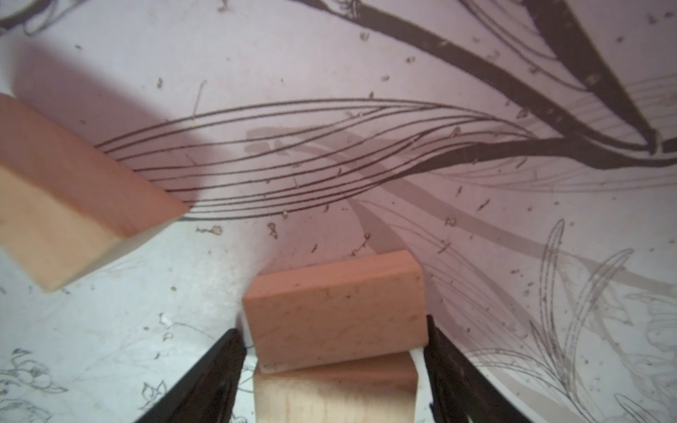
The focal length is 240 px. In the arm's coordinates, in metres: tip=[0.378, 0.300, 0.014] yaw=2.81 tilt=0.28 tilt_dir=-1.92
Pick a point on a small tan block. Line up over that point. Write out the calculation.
Small tan block: at (334, 311)
Going straight down, the gripper lands at: (335, 342)
Error right in the picture ≈ -0.001 m
Error up in the picture ≈ 0.021 m
Picture right, in the arm's axes = (cos(yaw), sin(yaw)) = (cos(2.81), sin(2.81)) = (-0.946, 0.326)
Picture up, in the arm's axes = (-sin(yaw), cos(yaw)) = (-0.326, -0.946)
Move = error right × picture right + error up × picture up = -0.001 × (-0.946, 0.326) + 0.021 × (-0.326, -0.946) = (-0.006, -0.020) m
Target = tip + move = (0.378, 0.300) + (-0.006, -0.020) = (0.372, 0.280) m
Length of the move = √((-0.006)² + (-0.020)²) = 0.021 m
Lined up already (within 0.02 m)? 0.021 ≥ 0.02, so no
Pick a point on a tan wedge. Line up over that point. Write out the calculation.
Tan wedge: at (62, 205)
Going straight down, the gripper lands at: (335, 342)
Error right in the picture ≈ -0.065 m
Error up in the picture ≈ 0.057 m
Picture right, in the arm's axes = (cos(yaw), sin(yaw)) = (cos(2.81), sin(2.81)) = (-0.946, 0.326)
Picture up, in the arm's axes = (-sin(yaw), cos(yaw)) = (-0.326, -0.946)
Move = error right × picture right + error up × picture up = -0.065 × (-0.946, 0.326) + 0.057 × (-0.326, -0.946) = (0.043, -0.075) m
Target = tip + move = (0.378, 0.300) + (0.043, -0.075) = (0.421, 0.225) m
Length of the move = √(0.043² + (-0.075)²) = 0.086 m
Lined up already (within 0.02 m)? 0.086 ≥ 0.02, so no
